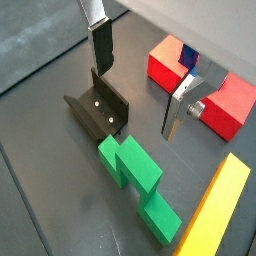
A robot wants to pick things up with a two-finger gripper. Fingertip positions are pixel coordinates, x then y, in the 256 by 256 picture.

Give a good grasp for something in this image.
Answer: [[114, 193], [154, 152]]

